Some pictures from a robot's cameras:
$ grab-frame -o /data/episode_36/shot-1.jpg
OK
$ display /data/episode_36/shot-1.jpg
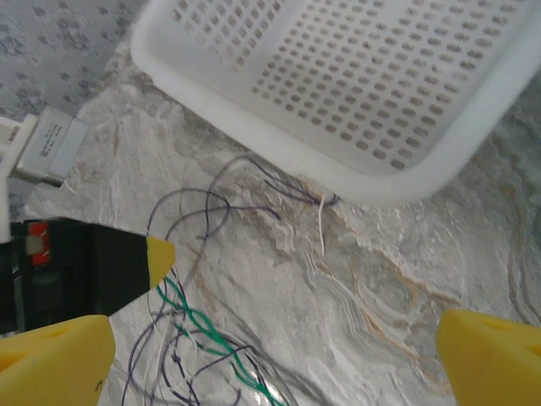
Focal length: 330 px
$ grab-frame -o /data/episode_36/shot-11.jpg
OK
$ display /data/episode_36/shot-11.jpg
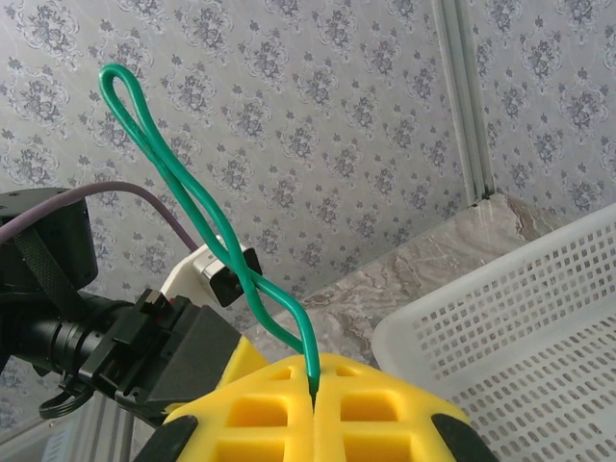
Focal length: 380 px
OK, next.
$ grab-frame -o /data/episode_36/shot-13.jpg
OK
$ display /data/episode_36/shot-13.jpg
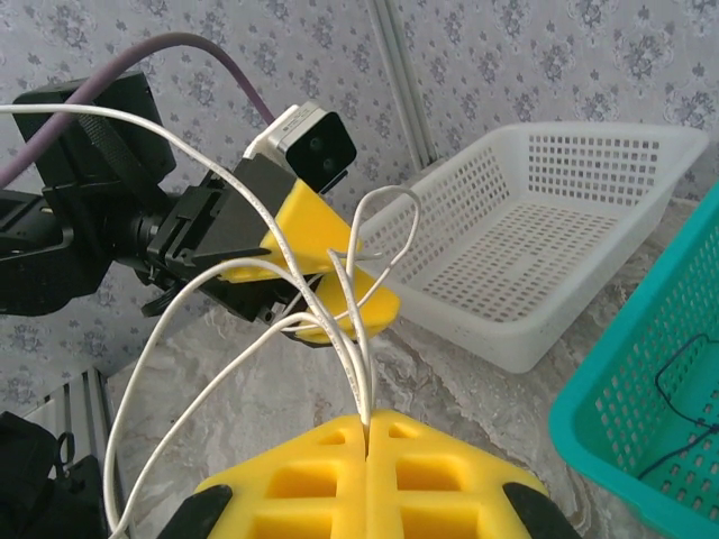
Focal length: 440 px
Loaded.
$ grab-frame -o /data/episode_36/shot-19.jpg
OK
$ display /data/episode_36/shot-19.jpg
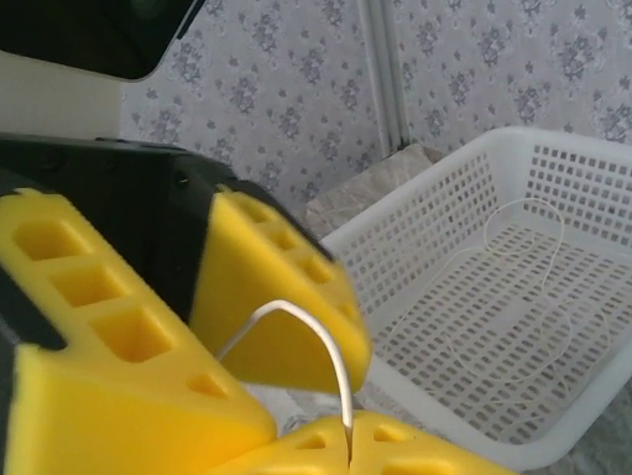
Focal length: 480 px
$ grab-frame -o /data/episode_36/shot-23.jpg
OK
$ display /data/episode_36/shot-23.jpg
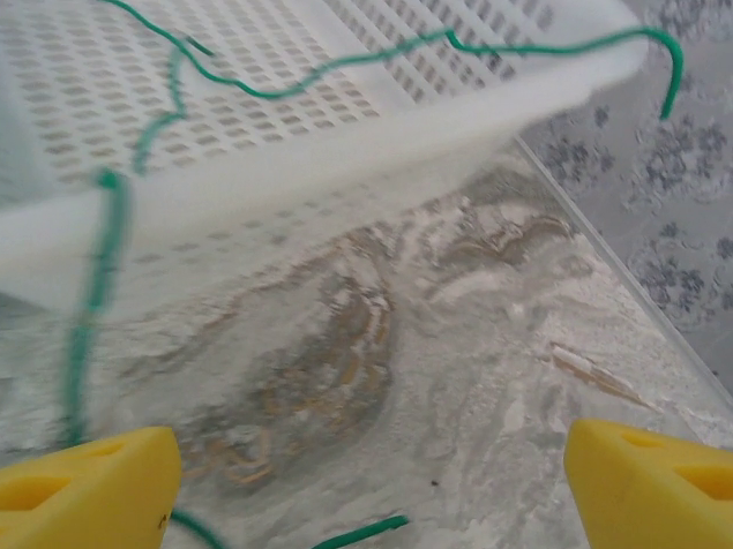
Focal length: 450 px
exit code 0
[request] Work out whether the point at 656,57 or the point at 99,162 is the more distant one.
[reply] The point at 656,57
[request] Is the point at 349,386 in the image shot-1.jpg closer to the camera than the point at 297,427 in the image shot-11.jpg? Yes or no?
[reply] No
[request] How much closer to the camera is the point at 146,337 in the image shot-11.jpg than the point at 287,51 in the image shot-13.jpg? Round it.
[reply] 0.51 m
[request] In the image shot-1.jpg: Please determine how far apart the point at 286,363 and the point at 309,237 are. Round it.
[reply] Approx. 0.10 m
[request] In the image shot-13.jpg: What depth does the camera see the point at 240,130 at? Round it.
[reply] Approx. 0.71 m
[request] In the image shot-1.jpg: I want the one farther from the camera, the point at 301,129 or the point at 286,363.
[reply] The point at 301,129
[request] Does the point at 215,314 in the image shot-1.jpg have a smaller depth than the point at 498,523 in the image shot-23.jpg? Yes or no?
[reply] No
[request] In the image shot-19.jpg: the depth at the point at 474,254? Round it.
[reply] Approx. 0.53 m
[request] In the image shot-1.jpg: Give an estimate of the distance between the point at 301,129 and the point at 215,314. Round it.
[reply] Approx. 0.18 m
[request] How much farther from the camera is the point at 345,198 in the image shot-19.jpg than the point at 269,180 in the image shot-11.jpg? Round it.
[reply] 0.10 m
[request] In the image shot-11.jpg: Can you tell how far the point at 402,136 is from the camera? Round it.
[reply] Approx. 0.65 m
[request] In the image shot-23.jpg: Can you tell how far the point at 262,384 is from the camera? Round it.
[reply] Approx. 0.18 m
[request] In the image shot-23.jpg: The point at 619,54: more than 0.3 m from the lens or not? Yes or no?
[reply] No
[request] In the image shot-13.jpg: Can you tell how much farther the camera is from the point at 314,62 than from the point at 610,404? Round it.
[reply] Approx. 0.46 m
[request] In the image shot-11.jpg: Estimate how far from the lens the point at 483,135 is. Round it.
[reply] Approx. 0.67 m
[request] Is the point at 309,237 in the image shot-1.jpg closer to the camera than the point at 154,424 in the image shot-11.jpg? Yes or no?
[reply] No
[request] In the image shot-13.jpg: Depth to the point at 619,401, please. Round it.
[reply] Approx. 0.29 m
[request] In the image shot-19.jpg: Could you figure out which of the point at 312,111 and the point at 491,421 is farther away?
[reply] The point at 312,111
